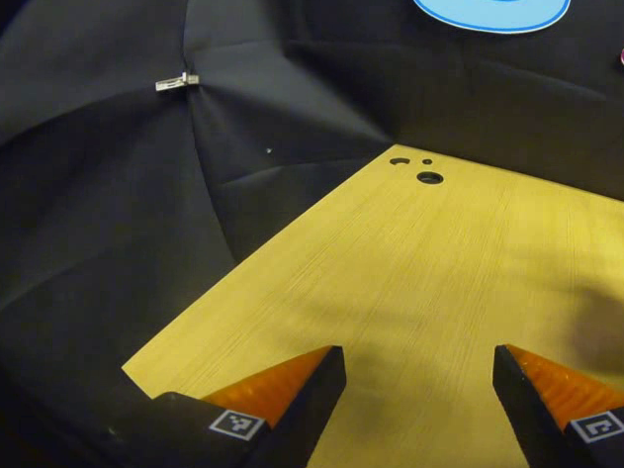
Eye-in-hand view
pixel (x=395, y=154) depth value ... 72 centimetres
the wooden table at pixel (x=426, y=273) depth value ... 40 centimetres
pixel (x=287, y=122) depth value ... 70 centimetres
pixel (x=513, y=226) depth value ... 45 centimetres
